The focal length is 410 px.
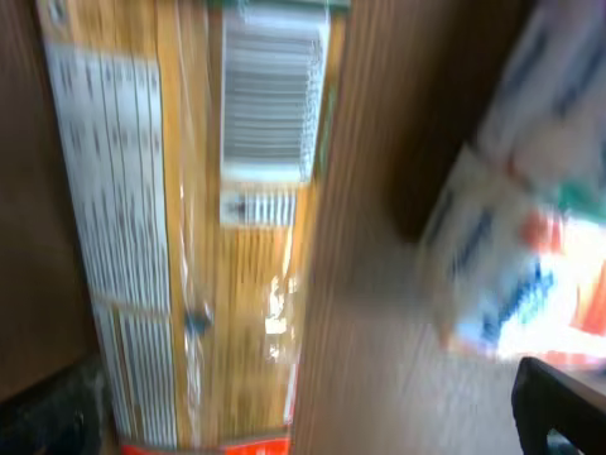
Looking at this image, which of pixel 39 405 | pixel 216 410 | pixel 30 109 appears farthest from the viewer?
pixel 216 410

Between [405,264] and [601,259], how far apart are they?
3.20 inches

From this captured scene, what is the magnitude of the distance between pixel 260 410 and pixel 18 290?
0.12 m

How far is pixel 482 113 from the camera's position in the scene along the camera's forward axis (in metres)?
0.14

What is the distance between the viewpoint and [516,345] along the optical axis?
116 millimetres

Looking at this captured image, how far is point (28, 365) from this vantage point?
0.683 ft

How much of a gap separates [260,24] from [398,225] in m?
0.10

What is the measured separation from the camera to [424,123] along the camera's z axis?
0.14 metres

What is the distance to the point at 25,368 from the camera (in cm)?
20.9

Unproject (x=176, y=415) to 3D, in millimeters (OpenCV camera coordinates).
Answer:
(-52, 77, 170)

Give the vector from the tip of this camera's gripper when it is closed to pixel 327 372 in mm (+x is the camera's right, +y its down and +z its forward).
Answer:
(11, 38, 112)

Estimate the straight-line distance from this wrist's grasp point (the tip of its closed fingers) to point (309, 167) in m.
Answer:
0.06

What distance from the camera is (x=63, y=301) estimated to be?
0.19 m

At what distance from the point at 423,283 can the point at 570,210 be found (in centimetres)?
6.1

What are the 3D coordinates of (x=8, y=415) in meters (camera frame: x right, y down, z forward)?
(-0.048, 0.030, 0.067)

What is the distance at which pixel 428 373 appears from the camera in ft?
0.68

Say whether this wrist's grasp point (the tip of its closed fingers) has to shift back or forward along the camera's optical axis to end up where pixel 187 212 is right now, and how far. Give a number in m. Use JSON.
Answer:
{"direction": "forward", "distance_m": 0.028}

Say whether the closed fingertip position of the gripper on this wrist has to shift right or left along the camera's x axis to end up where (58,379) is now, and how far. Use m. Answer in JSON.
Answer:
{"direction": "left", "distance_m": 0.049}

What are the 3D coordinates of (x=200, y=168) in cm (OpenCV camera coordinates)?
(-2.9, -1.6, 11.5)

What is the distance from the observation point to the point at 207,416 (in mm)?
173

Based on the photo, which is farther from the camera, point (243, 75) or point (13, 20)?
point (13, 20)

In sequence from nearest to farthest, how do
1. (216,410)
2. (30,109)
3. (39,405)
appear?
(39,405)
(30,109)
(216,410)

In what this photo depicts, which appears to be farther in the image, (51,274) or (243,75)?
(51,274)

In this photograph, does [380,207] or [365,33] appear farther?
[380,207]

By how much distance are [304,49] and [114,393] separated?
5.98 inches

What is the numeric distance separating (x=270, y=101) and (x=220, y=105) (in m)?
0.01

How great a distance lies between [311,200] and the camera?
0.428 ft
